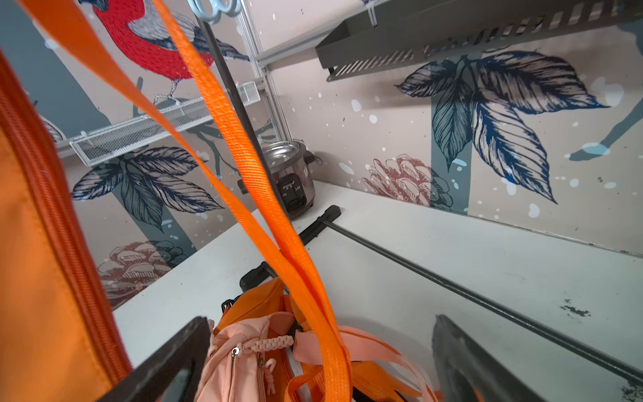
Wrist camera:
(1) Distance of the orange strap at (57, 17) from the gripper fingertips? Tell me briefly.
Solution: Roughly 6.0 in.
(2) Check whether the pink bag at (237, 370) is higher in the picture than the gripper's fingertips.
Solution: No.
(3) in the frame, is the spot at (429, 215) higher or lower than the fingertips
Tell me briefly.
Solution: The spot at (429, 215) is higher in the frame.
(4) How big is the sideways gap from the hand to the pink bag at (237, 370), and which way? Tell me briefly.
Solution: Around 4.2 in left.
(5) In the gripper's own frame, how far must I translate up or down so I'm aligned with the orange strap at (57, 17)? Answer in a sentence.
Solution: The gripper should go 4.2 in up.
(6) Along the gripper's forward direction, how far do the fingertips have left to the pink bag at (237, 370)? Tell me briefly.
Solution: 4.2 in along the approach axis.
